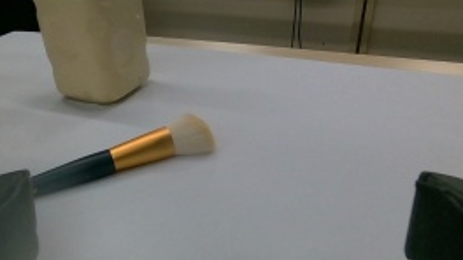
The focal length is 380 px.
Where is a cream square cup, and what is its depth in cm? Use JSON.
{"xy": [88, 11], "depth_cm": 32.2}
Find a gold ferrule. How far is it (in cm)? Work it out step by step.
Position in the image: (148, 148)
Edge pixels: (114, 159), (171, 140)
Span in pixels = √((171 − 114)² + (159 − 140)²) = 60 px
Actual span ≈ 4.3 cm
Distance from the camera = focal length × actual span / span in pixels = 380 × 4.3 / 60 = 27.2 cm
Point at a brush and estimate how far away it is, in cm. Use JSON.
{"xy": [185, 137], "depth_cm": 28.0}
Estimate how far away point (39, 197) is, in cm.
25.9
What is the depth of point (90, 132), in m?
0.332
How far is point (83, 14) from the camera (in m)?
0.323
